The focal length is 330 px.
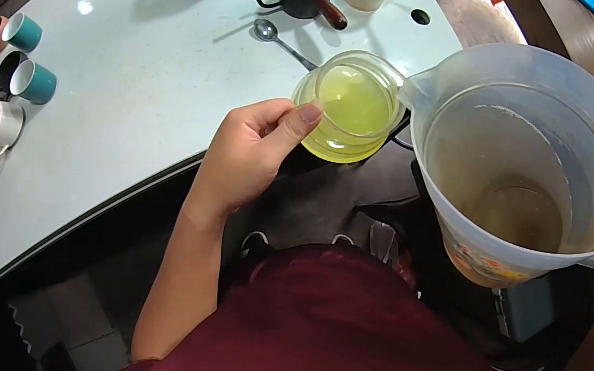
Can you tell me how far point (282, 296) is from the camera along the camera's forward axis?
0.31m

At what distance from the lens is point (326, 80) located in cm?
39.7

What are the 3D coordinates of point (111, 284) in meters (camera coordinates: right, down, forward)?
(-0.965, 0.462, 1.446)

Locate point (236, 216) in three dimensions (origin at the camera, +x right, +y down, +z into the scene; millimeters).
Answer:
(-264, 133, 1429)

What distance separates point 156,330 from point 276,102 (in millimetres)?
238

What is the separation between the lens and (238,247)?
54.47 inches

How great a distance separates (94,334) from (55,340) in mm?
242

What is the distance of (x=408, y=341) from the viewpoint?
24.9 centimetres

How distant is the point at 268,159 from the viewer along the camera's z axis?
9.74 inches

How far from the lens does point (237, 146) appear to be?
0.815ft

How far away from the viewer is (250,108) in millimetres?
258

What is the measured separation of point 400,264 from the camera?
1.15 meters

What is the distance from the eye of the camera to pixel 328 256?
42.5cm

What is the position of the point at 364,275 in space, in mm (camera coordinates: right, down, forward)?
(79, 104, 369)
